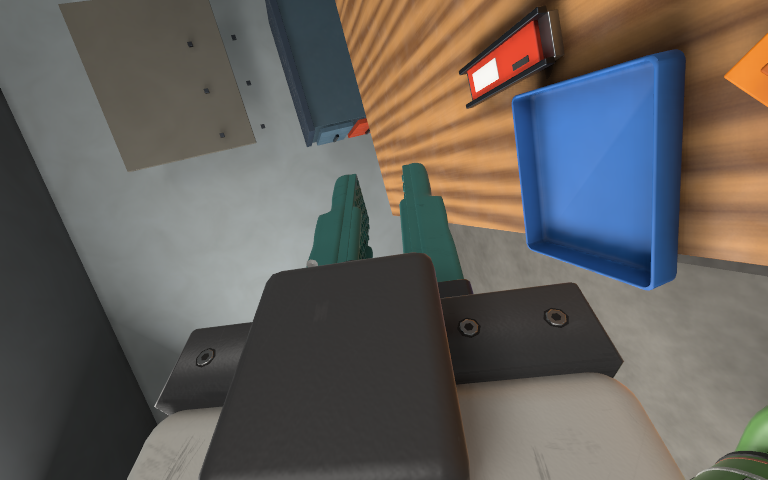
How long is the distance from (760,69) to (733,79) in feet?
0.045

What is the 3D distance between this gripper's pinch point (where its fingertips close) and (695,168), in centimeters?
30.8

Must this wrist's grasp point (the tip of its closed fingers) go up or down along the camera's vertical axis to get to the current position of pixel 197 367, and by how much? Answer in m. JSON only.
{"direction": "down", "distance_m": 0.052}

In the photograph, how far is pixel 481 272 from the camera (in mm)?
2415

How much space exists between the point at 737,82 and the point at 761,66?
0.044ft

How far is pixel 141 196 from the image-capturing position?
2755mm

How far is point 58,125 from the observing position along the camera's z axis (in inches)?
100.48

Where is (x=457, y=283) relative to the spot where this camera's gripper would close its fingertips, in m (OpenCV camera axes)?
(0.020, 0.035, -0.070)

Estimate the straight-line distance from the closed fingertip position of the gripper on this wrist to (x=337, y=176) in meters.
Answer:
3.108

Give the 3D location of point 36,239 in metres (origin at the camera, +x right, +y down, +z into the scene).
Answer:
(-2.544, -0.004, 2.322)

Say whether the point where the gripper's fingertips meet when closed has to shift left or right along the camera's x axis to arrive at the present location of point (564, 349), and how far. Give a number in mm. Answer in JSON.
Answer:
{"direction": "right", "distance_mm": 34}

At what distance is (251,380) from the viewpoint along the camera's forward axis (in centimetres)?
4.4

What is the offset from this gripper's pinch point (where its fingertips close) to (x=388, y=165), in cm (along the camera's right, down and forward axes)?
(1.6, -24.3, 97.4)

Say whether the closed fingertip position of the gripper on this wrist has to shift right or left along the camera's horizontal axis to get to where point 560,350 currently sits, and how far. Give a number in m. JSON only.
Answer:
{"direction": "right", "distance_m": 0.033}

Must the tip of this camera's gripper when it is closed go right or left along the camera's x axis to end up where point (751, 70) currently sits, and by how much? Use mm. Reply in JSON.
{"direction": "right", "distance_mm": 246}

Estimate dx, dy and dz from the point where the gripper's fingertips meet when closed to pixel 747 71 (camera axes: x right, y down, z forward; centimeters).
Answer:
(24.5, -9.1, 5.8)

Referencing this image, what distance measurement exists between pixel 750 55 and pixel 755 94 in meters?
0.026

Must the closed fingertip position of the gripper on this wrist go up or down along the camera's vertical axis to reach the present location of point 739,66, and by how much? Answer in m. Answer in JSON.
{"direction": "up", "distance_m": 0.096}

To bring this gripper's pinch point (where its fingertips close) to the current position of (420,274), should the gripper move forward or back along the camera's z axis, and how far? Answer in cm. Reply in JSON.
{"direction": "back", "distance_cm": 10.4}

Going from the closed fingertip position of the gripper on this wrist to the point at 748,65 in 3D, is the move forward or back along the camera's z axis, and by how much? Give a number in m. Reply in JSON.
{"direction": "forward", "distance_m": 0.056}
